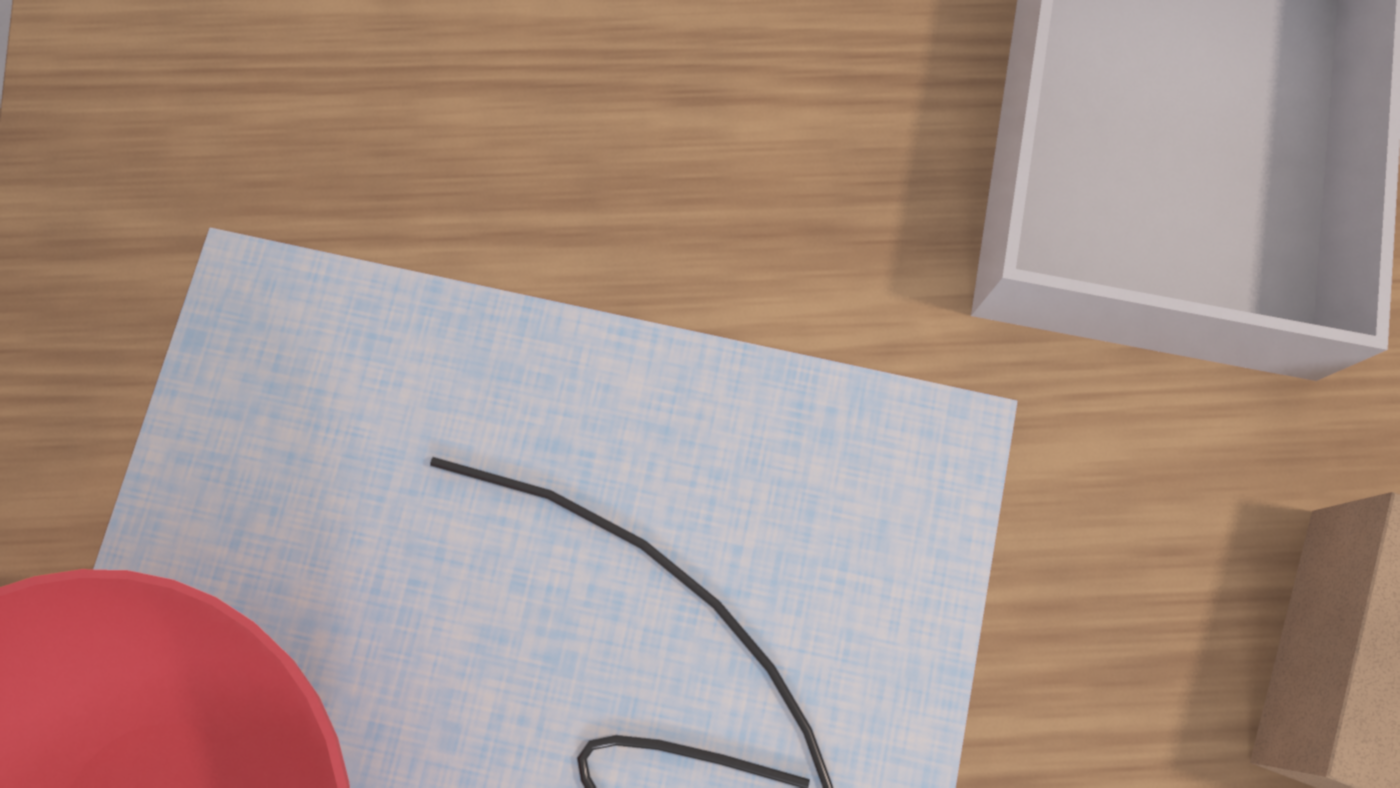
A string stretched from the surface at <1169, 15> to the surface at <374, 661> would measure 45.4 cm.
The distance from the camera to the surface at <986, 17> is 52.4 cm.
Measured point to point, the surface at <986, 17> and the surface at <1326, 178> are 16.7 cm apart.
From the look of it, the surface at <1169, 15> is 52.2 cm from the camera.
